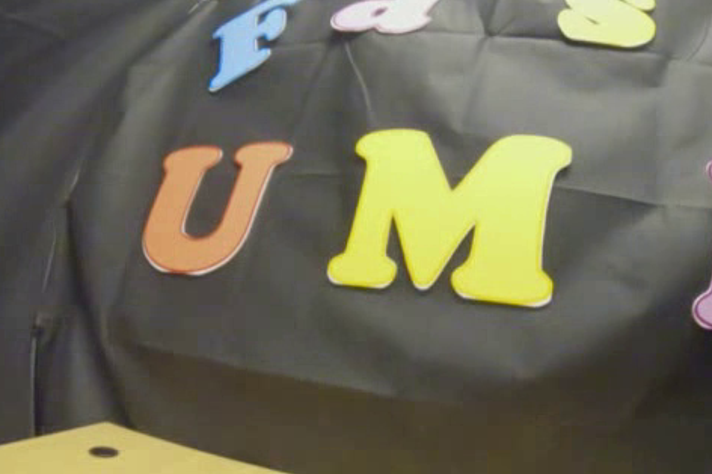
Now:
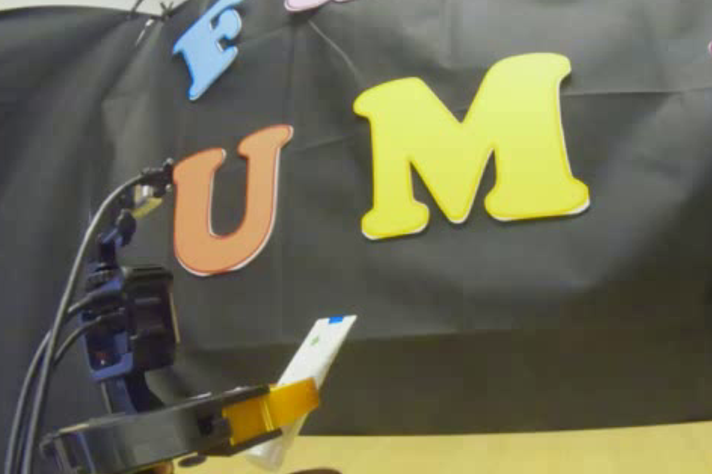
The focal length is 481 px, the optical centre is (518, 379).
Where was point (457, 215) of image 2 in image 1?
[423, 281]
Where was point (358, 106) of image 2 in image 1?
[360, 146]
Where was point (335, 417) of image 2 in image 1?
[258, 447]
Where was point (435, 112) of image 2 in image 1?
[431, 172]
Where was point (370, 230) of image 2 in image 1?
[335, 274]
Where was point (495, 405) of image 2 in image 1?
[411, 470]
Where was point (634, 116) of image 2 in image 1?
[615, 222]
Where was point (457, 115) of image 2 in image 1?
[451, 181]
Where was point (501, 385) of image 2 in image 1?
[421, 453]
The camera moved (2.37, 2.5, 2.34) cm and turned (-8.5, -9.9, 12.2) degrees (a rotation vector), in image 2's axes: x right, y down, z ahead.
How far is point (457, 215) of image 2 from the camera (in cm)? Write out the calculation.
Match in image 1: (423, 281)
Lens distortion: too large to triangulate
Estimated depth ≈ 70.9 cm
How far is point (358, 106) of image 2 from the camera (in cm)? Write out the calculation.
Match in image 1: (360, 146)
Lens distortion: too large to triangulate
Estimated depth ≈ 69.9 cm
